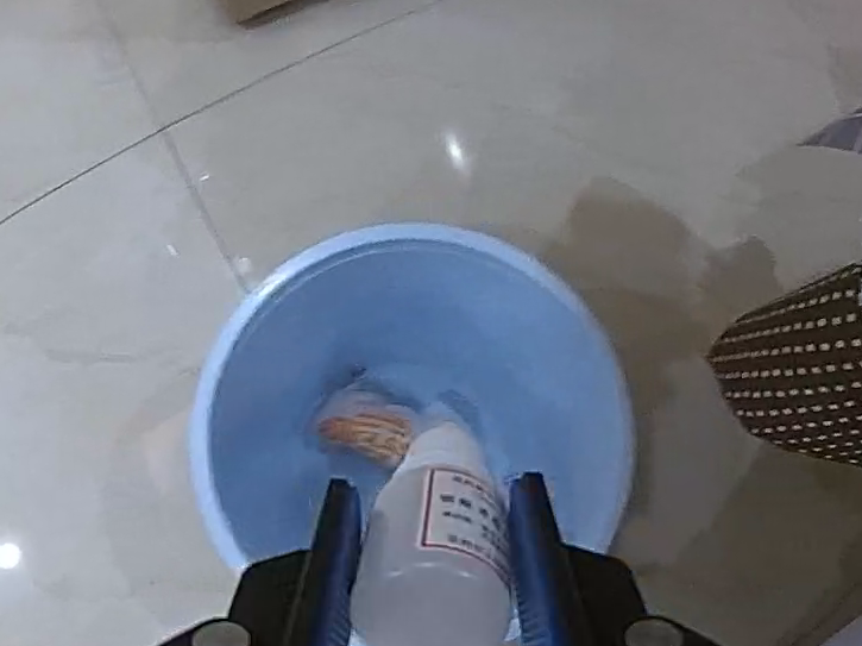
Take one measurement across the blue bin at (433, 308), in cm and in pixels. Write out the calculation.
Real size ≈ 23.6 cm
Edge pixels: (195, 402), (623, 381)
Apparent size = √((623 - 195)² + (402 - 381)²) = 429 px
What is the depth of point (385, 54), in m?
0.75
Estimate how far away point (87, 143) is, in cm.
70.0
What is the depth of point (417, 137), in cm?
72.9
